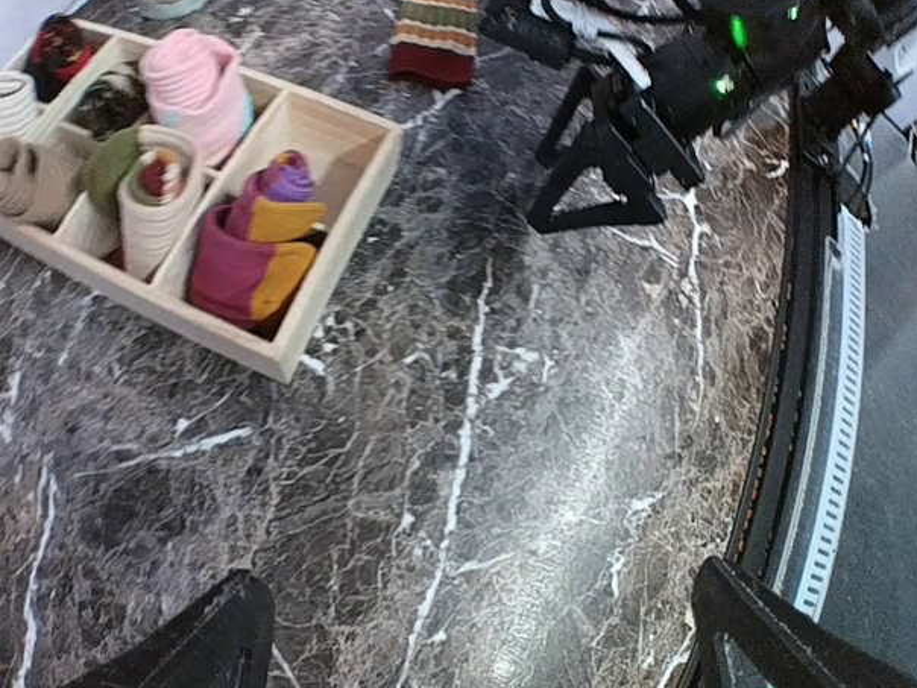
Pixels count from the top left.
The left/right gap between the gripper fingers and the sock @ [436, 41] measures 36 millimetres to the left.
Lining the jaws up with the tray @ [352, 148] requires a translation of 83 millimetres to the left and 62 millimetres up.
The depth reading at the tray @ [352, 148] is 321 millimetres.
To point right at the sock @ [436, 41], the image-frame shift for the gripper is up.
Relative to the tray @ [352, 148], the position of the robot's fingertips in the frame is lower.
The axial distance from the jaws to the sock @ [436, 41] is 396 millimetres.
